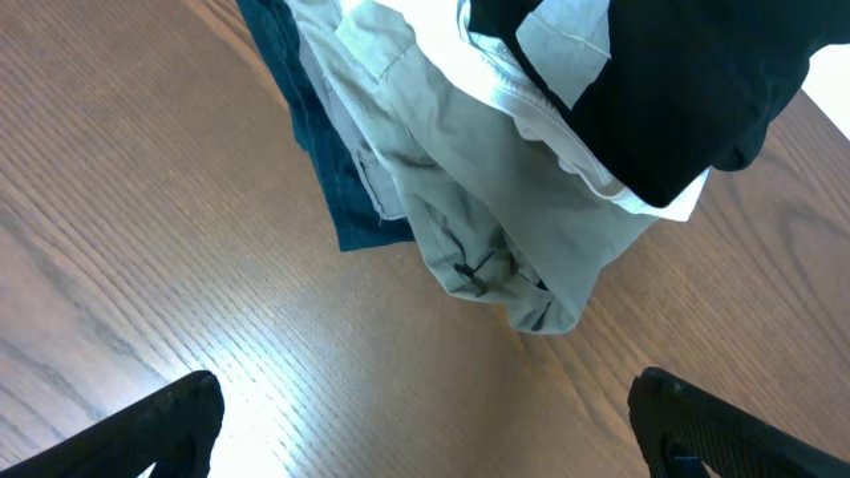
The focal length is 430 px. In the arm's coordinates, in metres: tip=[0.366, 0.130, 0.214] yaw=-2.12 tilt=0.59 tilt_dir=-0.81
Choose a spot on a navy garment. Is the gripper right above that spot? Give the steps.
Navy garment: at (364, 231)
Where the gripper would land: (373, 319)
Offset right in the image ≈ -0.009 m
Offset up in the image ≈ 0.063 m
Image right, in the arm's axes = (cos(yaw), sin(yaw)) = (cos(-2.12), sin(-2.12)) = (-0.522, -0.853)
Image up, in the arm's axes = (-sin(yaw), cos(yaw)) = (0.853, -0.522)
Move = offset right × image right + offset up × image up = -0.009 × (-0.522, -0.853) + 0.063 × (0.853, -0.522) = (0.058, -0.025) m
Target = tip + move = (0.366, 0.130) + (0.058, -0.025) = (0.424, 0.105) m
Distance to move = √(0.058² + (-0.025)²) = 0.063 m
Lined up (within 0.02 m)? 0.063 ≥ 0.02, so no
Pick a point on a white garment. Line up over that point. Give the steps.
White garment: at (470, 55)
Where the gripper would land: (373, 319)
Offset right in the image ≈ 0.041 m
Offset up in the image ≈ 0.147 m
Image right, in the arm's axes = (cos(yaw), sin(yaw)) = (cos(-2.12), sin(-2.12)) = (-0.522, -0.853)
Image up, in the arm's axes = (-sin(yaw), cos(yaw)) = (0.853, -0.522)
Move = offset right × image right + offset up × image up = 0.041 × (-0.522, -0.853) + 0.147 × (0.853, -0.522) = (0.104, -0.112) m
Target = tip + move = (0.366, 0.130) + (0.104, -0.112) = (0.470, 0.018) m
Distance to move = √(0.104² + (-0.112)²) = 0.153 m
Lined up already (within 0.02 m)? 0.153 ≥ 0.02, so no
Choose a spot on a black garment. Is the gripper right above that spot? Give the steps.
Black garment: at (700, 79)
Where the gripper would land: (373, 319)
Offset right in the image ≈ 0.153 m
Offset up in the image ≈ 0.130 m
Image right, in the arm's axes = (cos(yaw), sin(yaw)) = (cos(-2.12), sin(-2.12)) = (-0.522, -0.853)
Image up, in the arm's axes = (-sin(yaw), cos(yaw)) = (0.853, -0.522)
Move = offset right × image right + offset up × image up = 0.153 × (-0.522, -0.853) + 0.130 × (0.853, -0.522) = (0.031, -0.198) m
Target = tip + move = (0.366, 0.130) + (0.031, -0.198) = (0.397, -0.068) m
Distance to move = √(0.031² + (-0.198)²) = 0.200 m
Lined up (within 0.02 m)? 0.200 ≥ 0.02, so no
